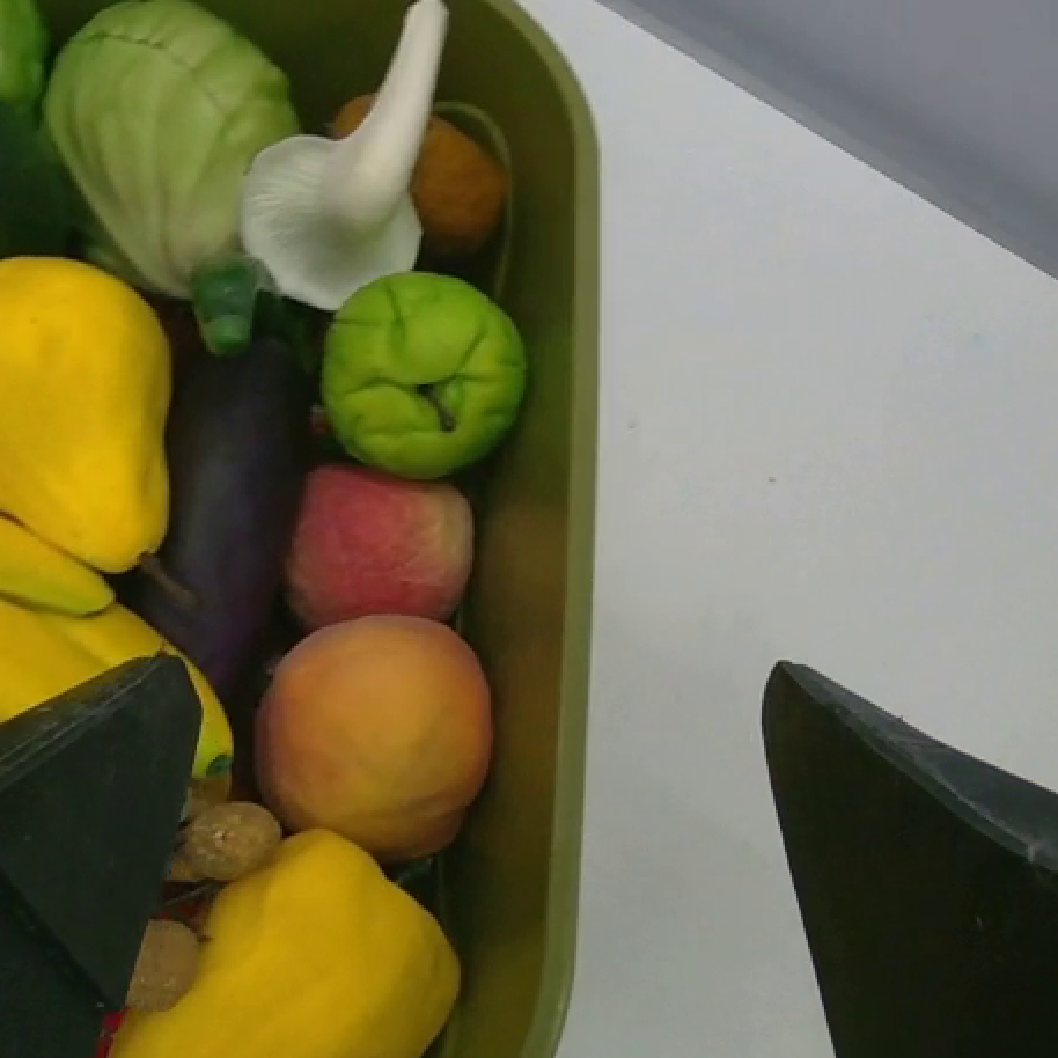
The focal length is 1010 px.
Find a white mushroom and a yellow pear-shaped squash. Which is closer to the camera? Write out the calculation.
White mushroom: at (332, 232), depth ≈ 32.6 cm
Yellow pear-shaped squash: at (33, 399), depth ≈ 25.9 cm
Depths: 25.9 < 32.6
Closer: yellow pear-shaped squash
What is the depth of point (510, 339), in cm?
31.8
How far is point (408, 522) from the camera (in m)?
0.329
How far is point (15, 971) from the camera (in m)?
0.098
